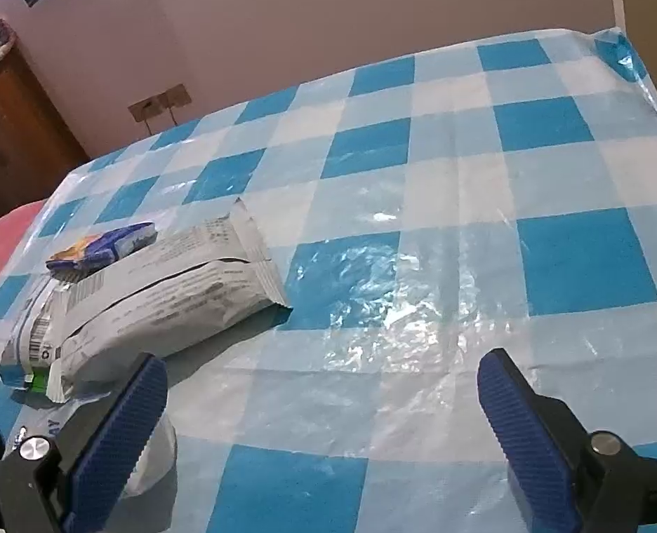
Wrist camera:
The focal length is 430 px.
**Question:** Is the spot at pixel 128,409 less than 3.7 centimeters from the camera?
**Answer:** No.

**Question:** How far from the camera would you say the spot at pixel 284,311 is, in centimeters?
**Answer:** 20.1 centimeters.

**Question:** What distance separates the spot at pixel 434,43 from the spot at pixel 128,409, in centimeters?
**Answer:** 138.8 centimeters.

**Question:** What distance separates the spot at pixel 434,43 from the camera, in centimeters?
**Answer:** 120.3 centimeters.

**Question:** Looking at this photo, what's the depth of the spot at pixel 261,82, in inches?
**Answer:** 57.5 inches.

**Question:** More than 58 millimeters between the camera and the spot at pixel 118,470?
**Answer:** Yes.

